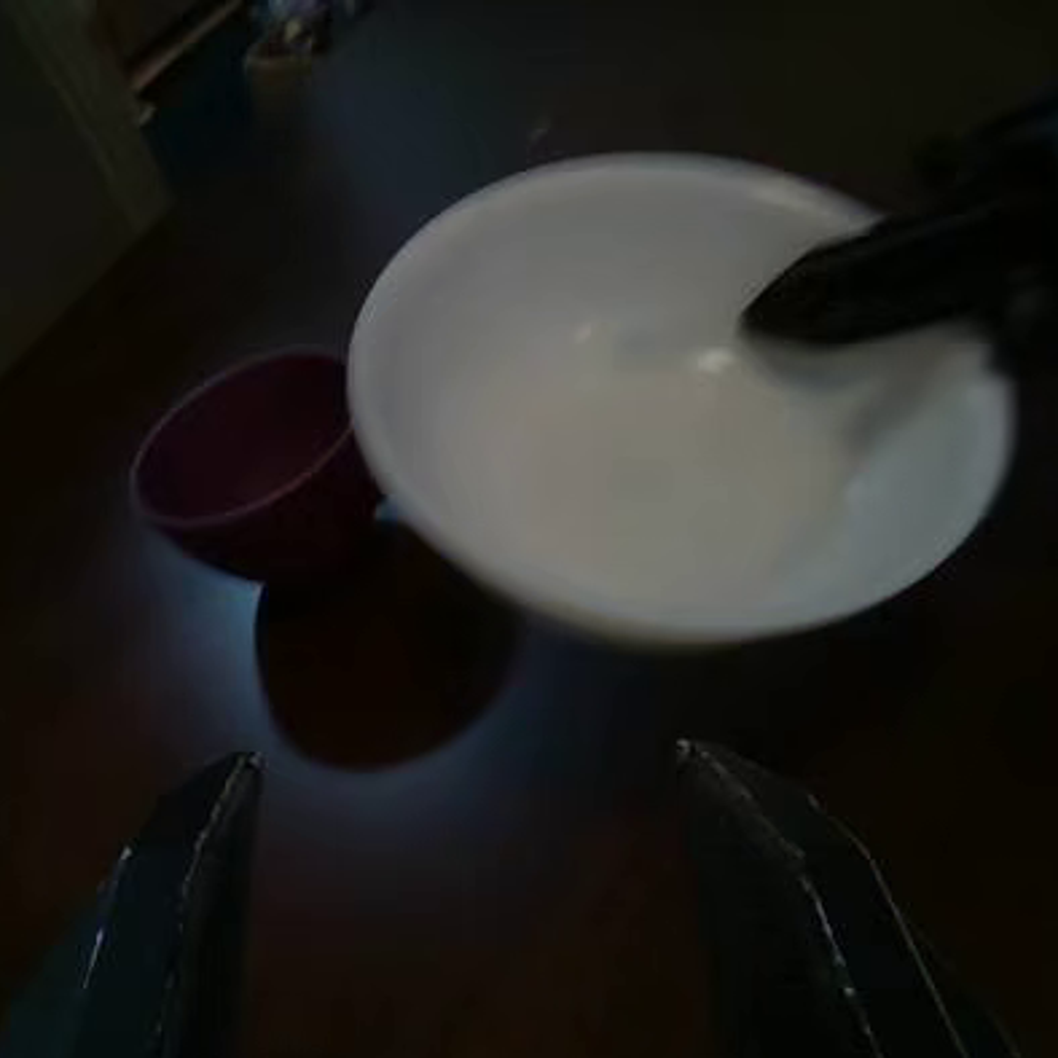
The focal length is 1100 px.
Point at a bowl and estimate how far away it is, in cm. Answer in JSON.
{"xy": [656, 476], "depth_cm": 30.9}
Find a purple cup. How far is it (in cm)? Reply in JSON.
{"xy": [275, 444], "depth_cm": 40.9}
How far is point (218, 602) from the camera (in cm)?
40.2
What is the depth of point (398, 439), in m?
0.278
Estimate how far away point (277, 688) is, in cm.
36.2
